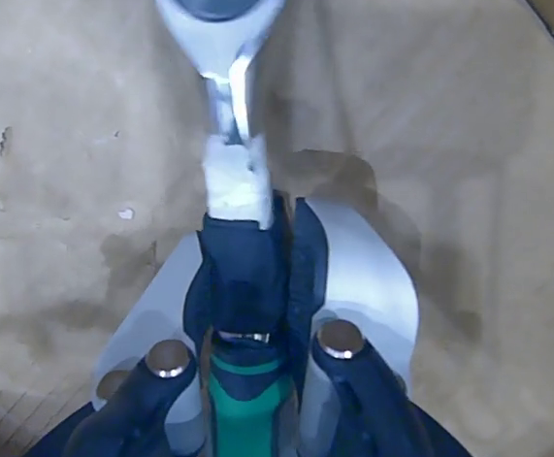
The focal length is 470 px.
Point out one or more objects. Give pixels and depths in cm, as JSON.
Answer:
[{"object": "steel ratchet wrench", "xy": [229, 111], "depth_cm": 10.4}]

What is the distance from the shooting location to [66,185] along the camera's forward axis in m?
0.133

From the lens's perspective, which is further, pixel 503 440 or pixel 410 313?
pixel 503 440

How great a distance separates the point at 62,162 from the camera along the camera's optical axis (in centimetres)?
13.0

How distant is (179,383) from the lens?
0.269 feet

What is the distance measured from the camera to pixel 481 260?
0.148 metres

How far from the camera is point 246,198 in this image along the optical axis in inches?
4.24

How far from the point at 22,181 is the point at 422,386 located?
146 millimetres

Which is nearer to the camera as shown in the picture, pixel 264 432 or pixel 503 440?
pixel 264 432

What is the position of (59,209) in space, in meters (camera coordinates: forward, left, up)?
(0.135, 0.064, 0.004)

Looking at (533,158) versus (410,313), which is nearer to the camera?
(410,313)

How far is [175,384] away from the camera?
3.22 inches

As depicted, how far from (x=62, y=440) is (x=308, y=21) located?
10.5cm

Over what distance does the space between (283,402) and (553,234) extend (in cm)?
9.7

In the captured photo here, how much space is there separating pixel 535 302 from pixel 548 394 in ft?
0.136

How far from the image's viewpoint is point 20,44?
117 mm

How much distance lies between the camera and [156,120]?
4.98 inches

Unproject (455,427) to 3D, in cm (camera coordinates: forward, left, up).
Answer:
(17.6, -6.6, -7.6)
